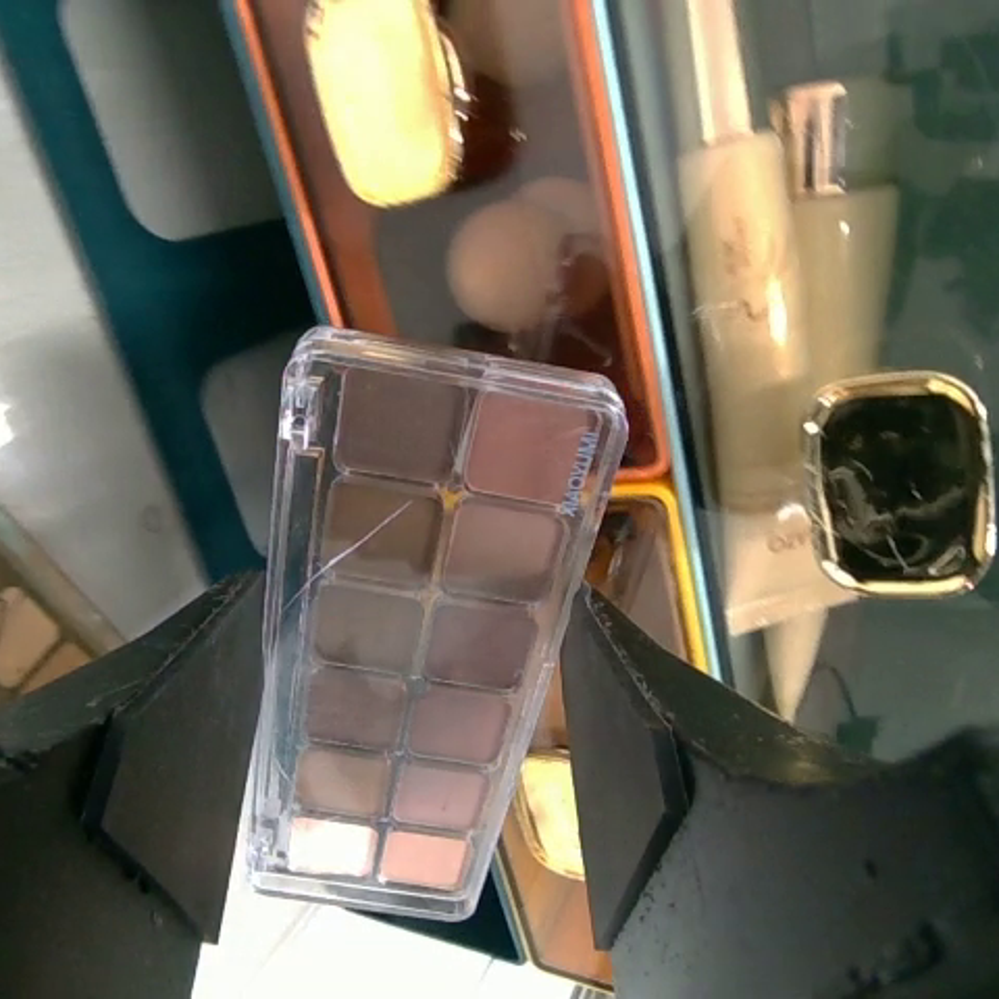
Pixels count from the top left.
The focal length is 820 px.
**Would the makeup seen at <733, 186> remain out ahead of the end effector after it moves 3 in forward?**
No.

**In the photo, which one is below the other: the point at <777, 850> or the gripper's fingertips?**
The point at <777, 850>.

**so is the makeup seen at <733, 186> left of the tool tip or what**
No.

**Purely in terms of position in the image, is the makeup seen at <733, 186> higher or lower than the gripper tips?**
Higher.

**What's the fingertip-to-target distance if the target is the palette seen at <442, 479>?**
3.0 cm.

